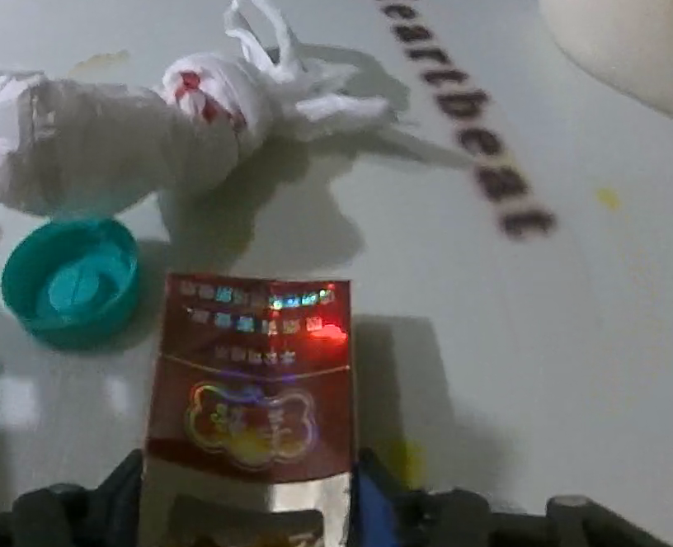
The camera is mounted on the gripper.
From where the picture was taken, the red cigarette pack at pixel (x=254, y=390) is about 0.139 m away.
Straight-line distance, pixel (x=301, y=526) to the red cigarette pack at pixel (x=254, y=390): 0.033 m.
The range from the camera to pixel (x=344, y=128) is 0.242 m.
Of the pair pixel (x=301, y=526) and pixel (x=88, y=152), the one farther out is pixel (x=88, y=152).
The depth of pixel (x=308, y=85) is 0.246 m.
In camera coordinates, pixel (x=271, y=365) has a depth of 0.144 m.
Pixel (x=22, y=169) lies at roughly 0.160 m from the camera.
